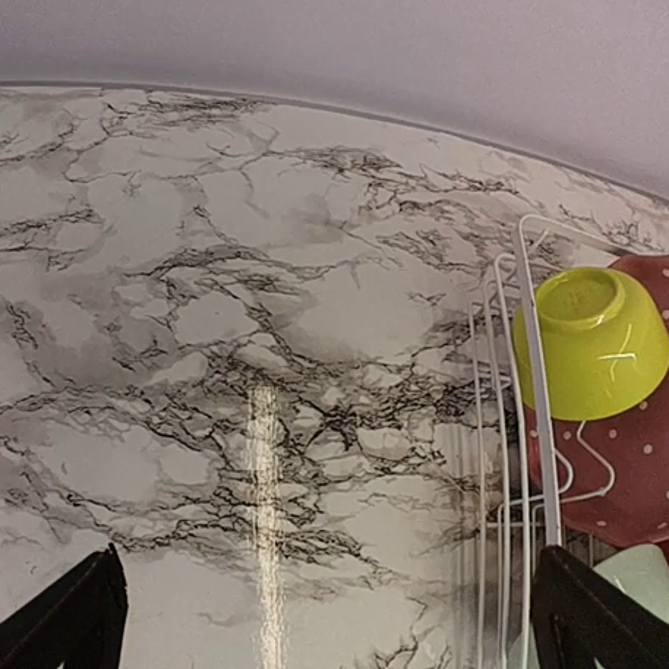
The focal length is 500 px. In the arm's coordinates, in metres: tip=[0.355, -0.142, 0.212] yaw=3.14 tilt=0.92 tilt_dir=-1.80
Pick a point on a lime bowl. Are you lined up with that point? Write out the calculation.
Lime bowl: at (603, 333)
Where the gripper would land if lowered vertically: (232, 564)
Offset right in the image ≈ 0.182 m
Offset up in the image ≈ 0.110 m
Image right, in the arm's axes = (cos(yaw), sin(yaw)) = (cos(3.14), sin(3.14)) = (-1.000, 0.002)
Image up, in the arm's axes = (-sin(yaw), cos(yaw)) = (-0.002, -1.000)
Move = offset right × image right + offset up × image up = 0.182 × (-1.000, 0.002) + 0.110 × (-0.002, -1.000) = (-0.182, -0.110) m
New position = tip + move = (0.355, -0.142) + (-0.182, -0.110) = (0.173, -0.252) m
Length of the move = √((-0.182)² + (-0.110)²) = 0.213 m
Lined up (within 0.02 m)? 0.213 ≥ 0.02, so no
